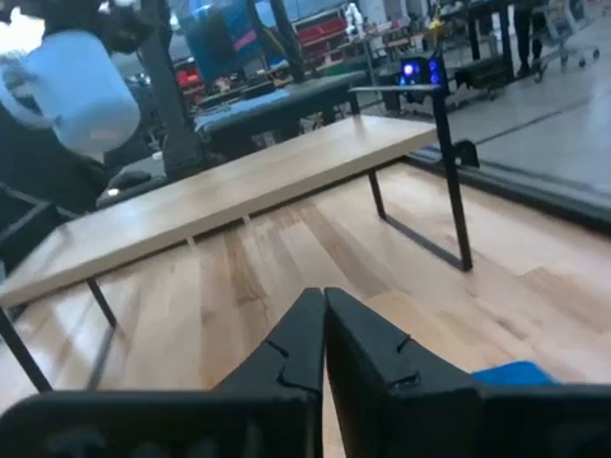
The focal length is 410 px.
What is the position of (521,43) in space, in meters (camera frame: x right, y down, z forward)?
(1.950, -1.679, 3.846)

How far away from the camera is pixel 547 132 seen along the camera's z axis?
3037mm

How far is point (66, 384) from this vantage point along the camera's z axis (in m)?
0.437

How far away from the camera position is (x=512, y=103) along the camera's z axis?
11.837ft

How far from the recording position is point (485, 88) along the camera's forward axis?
152.38 inches

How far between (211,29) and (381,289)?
36.48 inches

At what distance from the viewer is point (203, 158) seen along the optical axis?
0.718m

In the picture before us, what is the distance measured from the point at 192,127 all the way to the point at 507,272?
542 mm

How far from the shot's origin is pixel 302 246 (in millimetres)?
589

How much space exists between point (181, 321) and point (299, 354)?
1.507 ft

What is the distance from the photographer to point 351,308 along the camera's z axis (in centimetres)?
9.1

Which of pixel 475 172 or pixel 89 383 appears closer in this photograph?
pixel 89 383

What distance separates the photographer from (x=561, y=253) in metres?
0.400

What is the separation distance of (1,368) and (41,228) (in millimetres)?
251

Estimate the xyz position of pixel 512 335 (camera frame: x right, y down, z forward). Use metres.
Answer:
(0.158, 0.082, 0.325)

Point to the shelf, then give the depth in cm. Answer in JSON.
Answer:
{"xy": [242, 191], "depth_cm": 35.8}

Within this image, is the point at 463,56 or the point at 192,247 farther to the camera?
the point at 463,56

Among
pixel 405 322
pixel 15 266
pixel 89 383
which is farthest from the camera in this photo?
pixel 15 266
